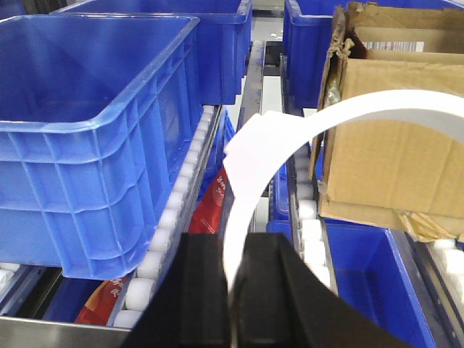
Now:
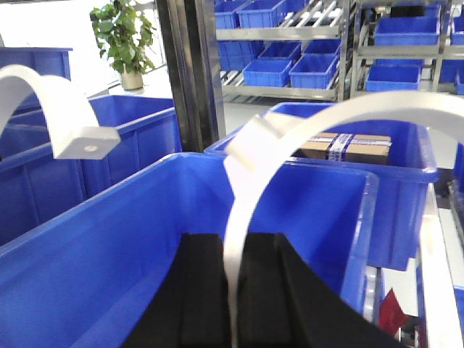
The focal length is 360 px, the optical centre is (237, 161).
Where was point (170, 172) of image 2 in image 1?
[17, 34]
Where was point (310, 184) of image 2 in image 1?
[150, 33]
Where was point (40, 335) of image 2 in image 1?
out of view
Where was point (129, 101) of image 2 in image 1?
out of view
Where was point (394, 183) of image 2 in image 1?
[216, 28]
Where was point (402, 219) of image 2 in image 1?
[226, 60]
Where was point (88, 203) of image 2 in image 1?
out of view
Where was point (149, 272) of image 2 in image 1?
hidden
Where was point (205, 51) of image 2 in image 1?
out of view
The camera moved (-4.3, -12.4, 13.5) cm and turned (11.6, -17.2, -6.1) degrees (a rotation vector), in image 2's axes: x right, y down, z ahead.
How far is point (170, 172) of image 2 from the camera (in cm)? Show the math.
Match in image 1: (17, 34)
Lens distortion: small
With the camera's turn undone = (17, 34) rotated by (-11.6, 17.2, 6.1) degrees = (161, 108)
Shift in y = 108 − 172 = -64 px
Pixels from centre = 108 − 161 = -53 px
Depth = (focal length × move down − pixels from centre × move ahead) / shift = (360 × (-12.4) − (-53) × 13.5) / (-64) = (-4464 − (-715.5)) / (-64) = -3748.5 / (-64) = 58.6 cm
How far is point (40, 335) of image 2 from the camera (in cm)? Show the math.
Match in image 1: out of view, so can't triangulate
Depth by eye ≈ 38.2 cm
